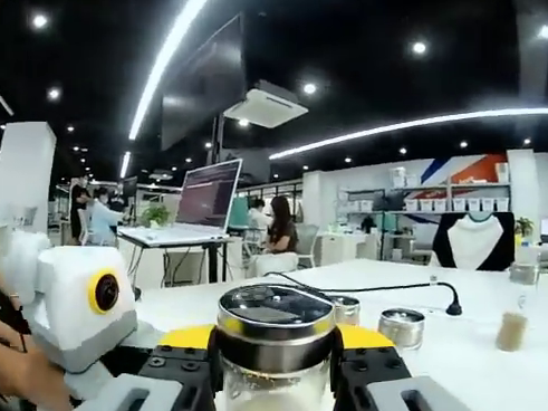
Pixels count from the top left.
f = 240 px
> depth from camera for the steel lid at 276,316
0.09 m
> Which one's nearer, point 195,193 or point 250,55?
point 195,193
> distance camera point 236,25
0.58 m
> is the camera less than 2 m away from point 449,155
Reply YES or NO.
NO
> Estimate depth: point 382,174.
5.25 m
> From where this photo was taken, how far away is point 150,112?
3.48 m
